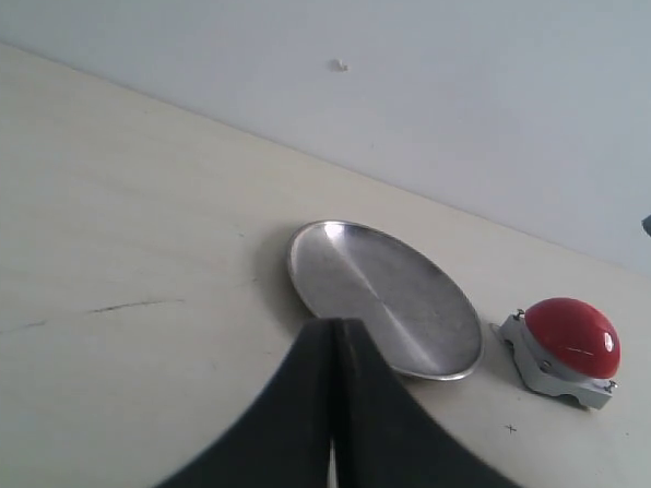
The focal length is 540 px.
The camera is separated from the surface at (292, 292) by 46 cm.
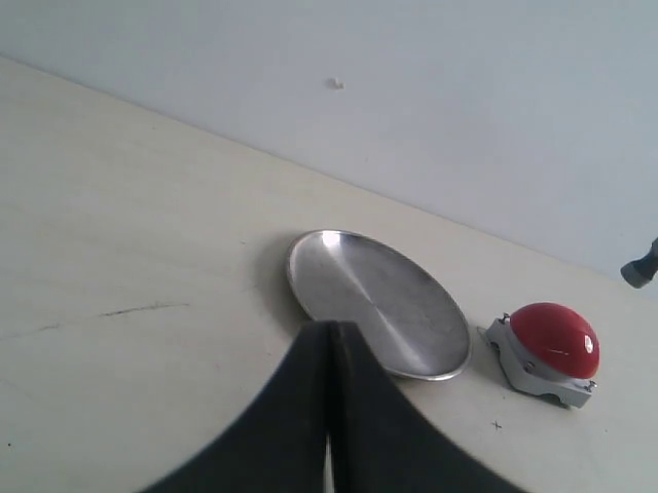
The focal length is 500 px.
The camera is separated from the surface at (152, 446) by 29 cm.
